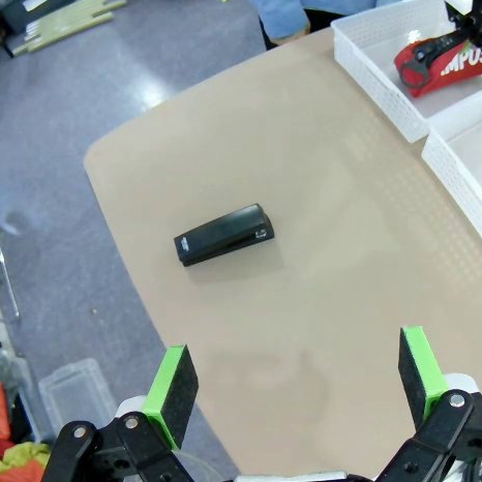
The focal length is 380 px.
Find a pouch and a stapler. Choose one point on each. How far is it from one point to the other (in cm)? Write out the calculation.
Pouch: at (452, 63), depth: about 47.2 cm
Stapler: at (226, 235), depth: about 43.0 cm
Offset in the image plane: about 41.5 cm
Depth offset = 47.2 - 43.0 = 4.2 cm
Distance = sqrt(offset in the image plane^2 + depth offset^2) = sqrt(41.5^2 + 4.2^2) = 41.7 cm
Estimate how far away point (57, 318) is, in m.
1.368
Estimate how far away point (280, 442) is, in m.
0.396
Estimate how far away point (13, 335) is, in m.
1.346
